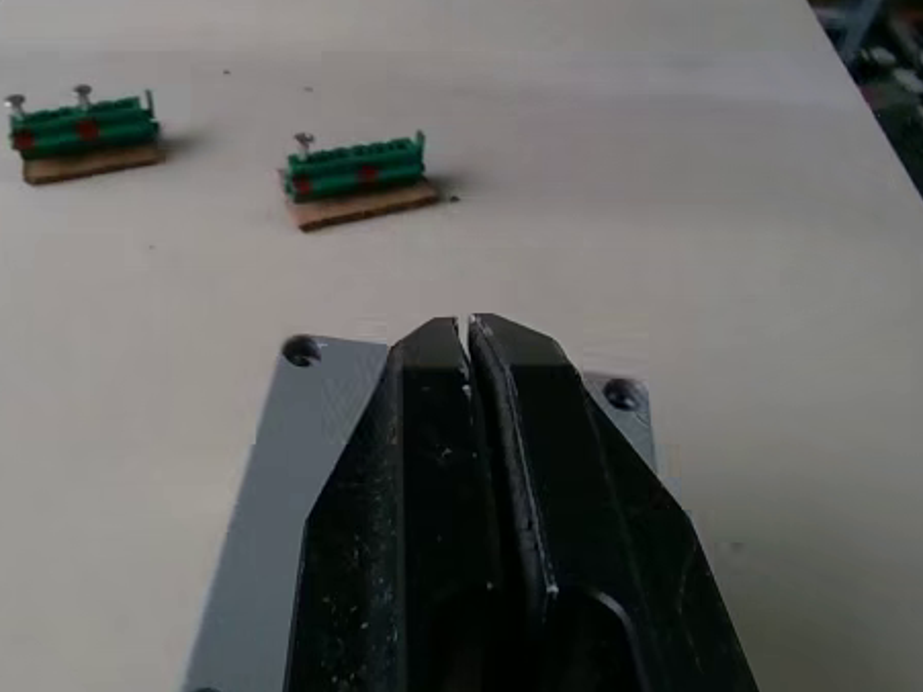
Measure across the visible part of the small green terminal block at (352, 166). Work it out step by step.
Actual size ≈ 4.5 cm
Opposite edges: (287, 169), (424, 164)
Size in pixels = sqrt((424 - 287)^2 + (169 - 164)^2) = 137 px
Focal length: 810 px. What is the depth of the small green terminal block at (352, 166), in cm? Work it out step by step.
Distance from the camera = focal length * actual size / size in pixels = 810 * 4.5 / 137 = 26.6 cm
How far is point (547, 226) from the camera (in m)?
0.266
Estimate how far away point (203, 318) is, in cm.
23.1
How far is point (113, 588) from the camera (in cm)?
17.4
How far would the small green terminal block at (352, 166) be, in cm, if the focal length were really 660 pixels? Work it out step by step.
Distance from the camera = focal length * actual size / size in pixels = 660 * 4.5 / 137 = 21.7 cm
